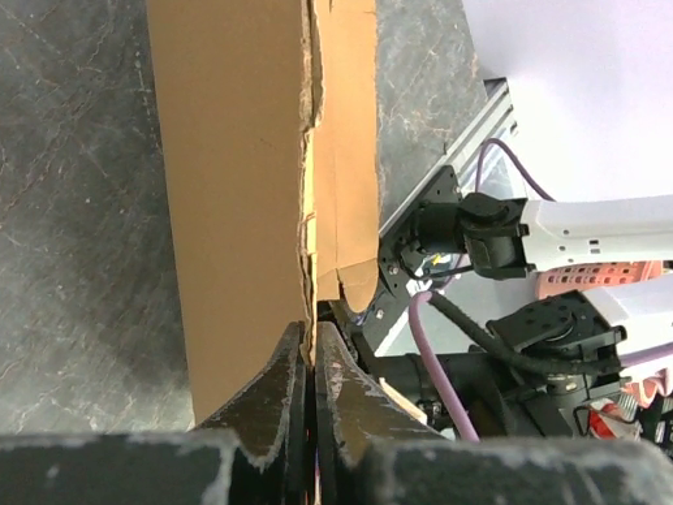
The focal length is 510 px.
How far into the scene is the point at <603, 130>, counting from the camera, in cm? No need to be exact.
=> About 80 centimeters.
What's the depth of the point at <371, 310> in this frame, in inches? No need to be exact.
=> 23 inches or so.
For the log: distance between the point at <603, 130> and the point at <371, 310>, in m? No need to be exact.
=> Around 0.50 meters, point to point.
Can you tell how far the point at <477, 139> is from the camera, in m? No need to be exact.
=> That's 0.76 meters.
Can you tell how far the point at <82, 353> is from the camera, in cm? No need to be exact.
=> I'd estimate 36 centimeters.
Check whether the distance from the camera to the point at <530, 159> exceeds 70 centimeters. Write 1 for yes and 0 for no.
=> 1
